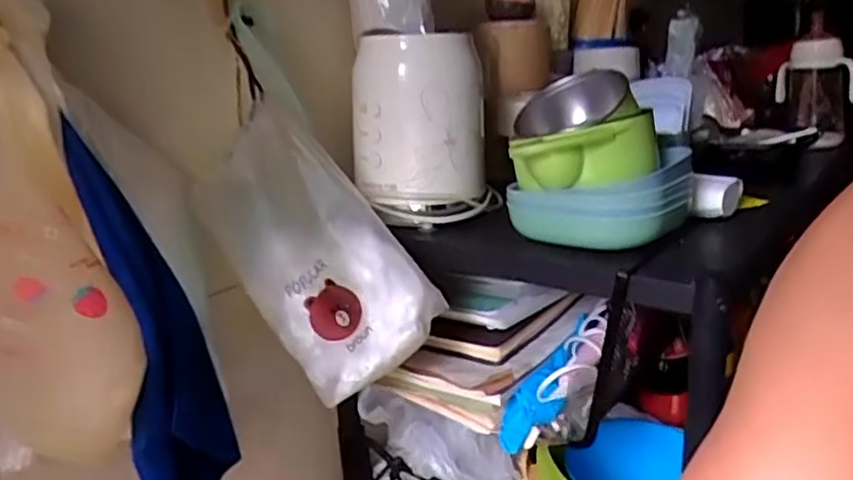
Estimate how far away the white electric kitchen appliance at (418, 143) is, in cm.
67.3
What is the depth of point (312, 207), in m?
0.530
